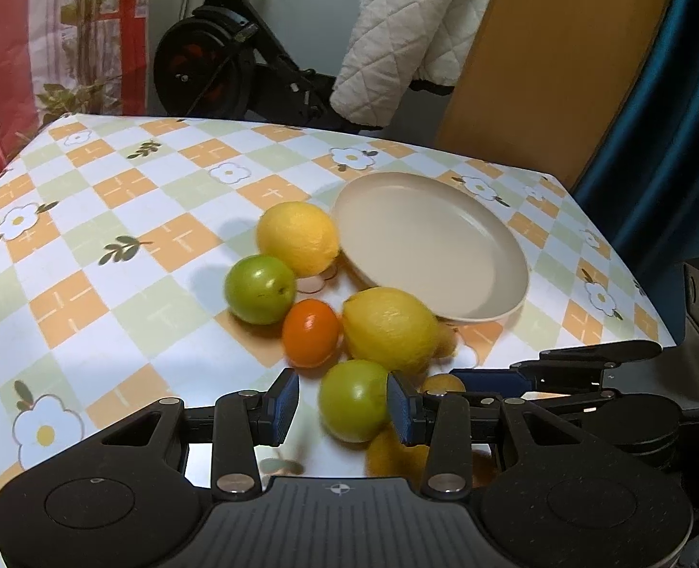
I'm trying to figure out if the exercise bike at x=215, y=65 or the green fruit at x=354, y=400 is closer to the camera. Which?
the green fruit
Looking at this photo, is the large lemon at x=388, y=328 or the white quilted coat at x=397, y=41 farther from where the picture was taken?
the white quilted coat
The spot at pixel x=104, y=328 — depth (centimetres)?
20.5 cm
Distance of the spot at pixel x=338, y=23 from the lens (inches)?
41.3 in
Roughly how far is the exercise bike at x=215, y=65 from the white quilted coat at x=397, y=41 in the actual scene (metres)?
0.665 m
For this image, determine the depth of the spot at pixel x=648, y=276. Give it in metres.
0.495 m
